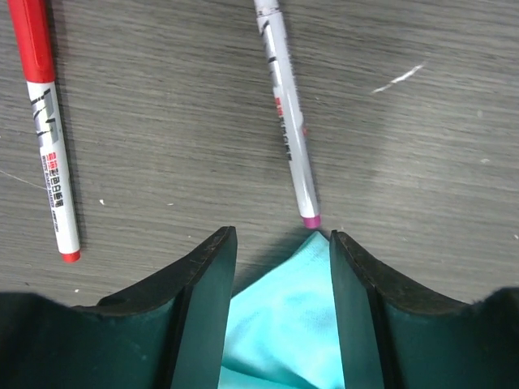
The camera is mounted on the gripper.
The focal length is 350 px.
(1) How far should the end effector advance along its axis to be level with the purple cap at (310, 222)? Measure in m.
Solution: Around 0.022 metres forward.
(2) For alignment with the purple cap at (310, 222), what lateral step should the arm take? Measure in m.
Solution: 0.015 metres to the right, more or less.
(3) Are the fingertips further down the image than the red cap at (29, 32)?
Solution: Yes.
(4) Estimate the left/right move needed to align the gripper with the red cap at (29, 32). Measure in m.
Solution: Just about 0.098 metres to the left.
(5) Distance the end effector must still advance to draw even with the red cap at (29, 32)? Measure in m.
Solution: About 0.054 metres.
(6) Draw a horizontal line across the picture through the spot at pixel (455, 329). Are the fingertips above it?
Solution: Yes.
